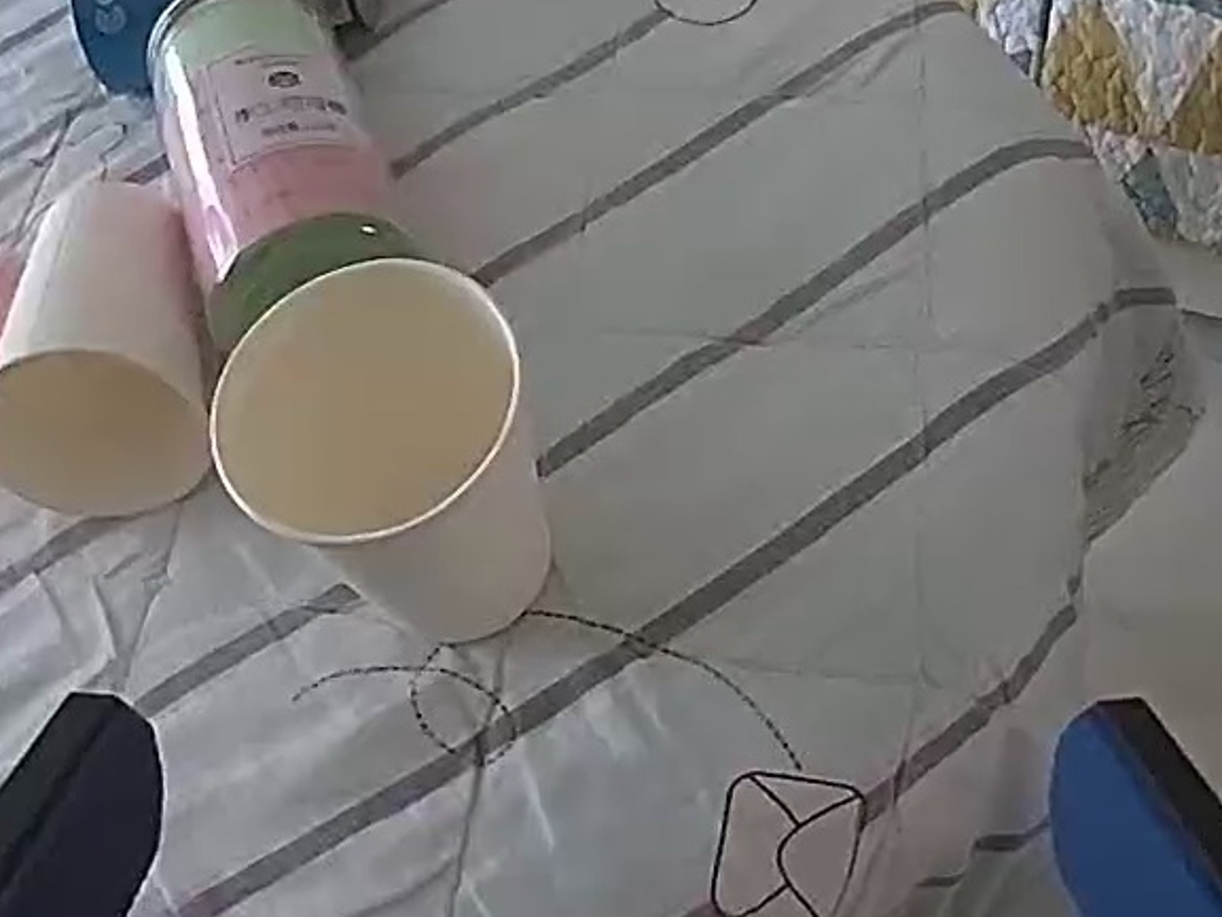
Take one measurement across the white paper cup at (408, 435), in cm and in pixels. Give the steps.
Actual size ≈ 6.5 cm
Opposite edges: (337, 545), (493, 305)
Size in pixels = √((493 − 337)² + (545 − 305)²) = 286 px
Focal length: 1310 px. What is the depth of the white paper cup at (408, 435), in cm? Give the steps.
Depth = focal length × actual size / size in pixels = 1310 × 6.5 / 286 = 29.8 cm
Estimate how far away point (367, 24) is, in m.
0.49
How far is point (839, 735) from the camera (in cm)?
32.0
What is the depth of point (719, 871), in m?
0.30
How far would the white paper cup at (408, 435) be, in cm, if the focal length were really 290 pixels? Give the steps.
Depth = focal length × actual size / size in pixels = 290 × 6.5 / 286 = 6.6 cm
